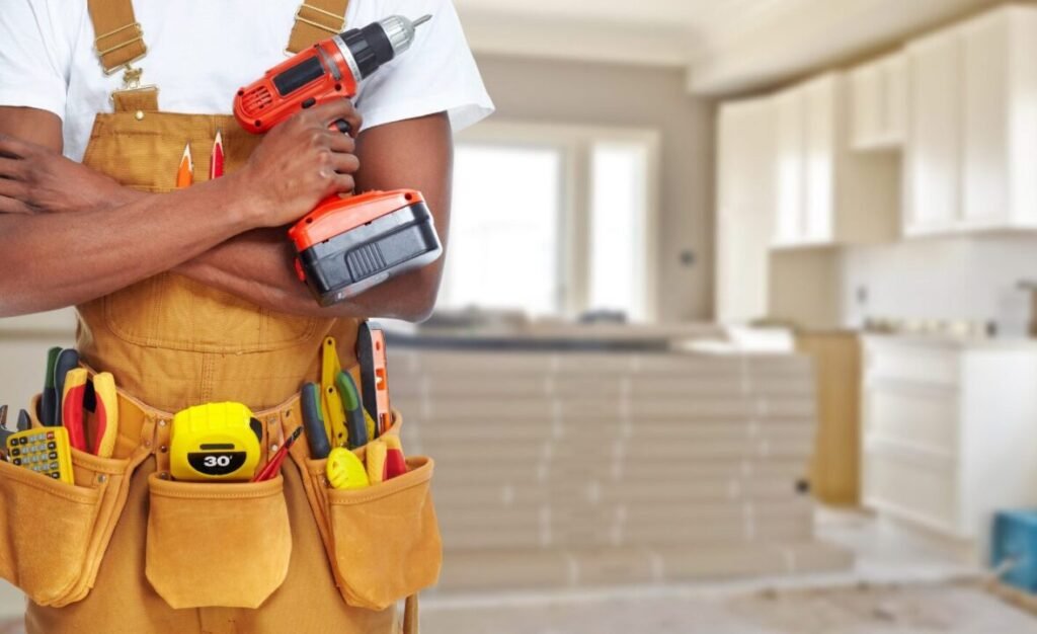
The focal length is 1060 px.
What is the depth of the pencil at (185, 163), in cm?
91.5
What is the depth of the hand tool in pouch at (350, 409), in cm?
96.9
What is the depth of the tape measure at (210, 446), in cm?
86.3
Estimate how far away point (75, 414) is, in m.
0.899
